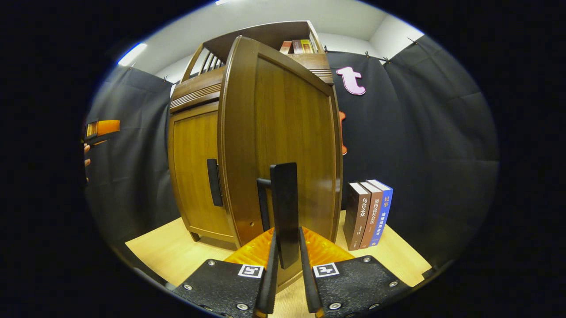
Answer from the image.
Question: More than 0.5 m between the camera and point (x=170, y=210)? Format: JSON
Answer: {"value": true}

